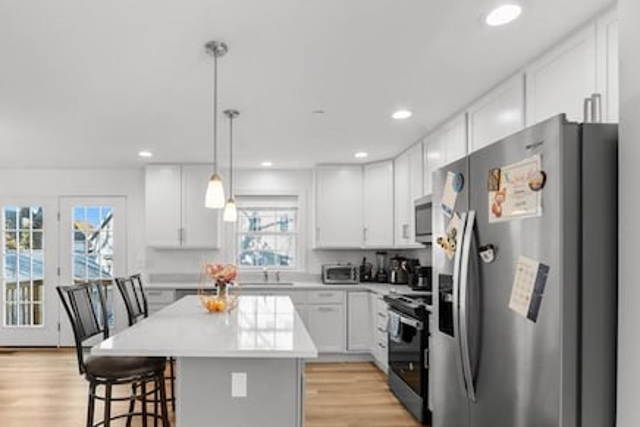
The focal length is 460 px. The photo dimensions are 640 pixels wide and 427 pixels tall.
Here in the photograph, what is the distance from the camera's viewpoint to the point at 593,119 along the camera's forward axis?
205 centimetres

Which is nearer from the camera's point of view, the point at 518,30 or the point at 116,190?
the point at 518,30

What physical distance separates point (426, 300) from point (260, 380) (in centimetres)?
199

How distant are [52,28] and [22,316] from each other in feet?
14.6

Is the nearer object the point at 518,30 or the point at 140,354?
the point at 140,354

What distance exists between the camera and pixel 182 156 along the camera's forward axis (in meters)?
4.92

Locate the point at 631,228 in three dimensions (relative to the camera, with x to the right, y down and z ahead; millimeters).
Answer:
(979, 54, 1592)

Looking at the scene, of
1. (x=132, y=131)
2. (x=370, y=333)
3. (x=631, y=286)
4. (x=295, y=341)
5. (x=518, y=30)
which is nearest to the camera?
(x=631, y=286)

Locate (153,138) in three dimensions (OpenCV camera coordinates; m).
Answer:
(-1.56, -0.69, 4.18)

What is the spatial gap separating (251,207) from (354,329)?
6.25 feet

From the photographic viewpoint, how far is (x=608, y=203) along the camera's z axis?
1670 mm

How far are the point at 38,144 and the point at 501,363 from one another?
4.38 meters

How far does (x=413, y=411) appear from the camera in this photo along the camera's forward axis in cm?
339

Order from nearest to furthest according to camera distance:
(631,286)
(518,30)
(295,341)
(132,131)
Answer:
(631,286), (295,341), (518,30), (132,131)

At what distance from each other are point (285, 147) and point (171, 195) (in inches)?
61.8

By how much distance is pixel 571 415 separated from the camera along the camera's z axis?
1.59m

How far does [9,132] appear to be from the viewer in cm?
382

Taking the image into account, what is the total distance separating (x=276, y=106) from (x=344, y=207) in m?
2.25

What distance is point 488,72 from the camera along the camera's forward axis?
2890 mm

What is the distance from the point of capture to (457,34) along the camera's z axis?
2.43 m

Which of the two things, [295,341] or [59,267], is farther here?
[59,267]

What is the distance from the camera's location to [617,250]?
165cm

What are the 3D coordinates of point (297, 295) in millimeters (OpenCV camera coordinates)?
(-267, 912, 5010)
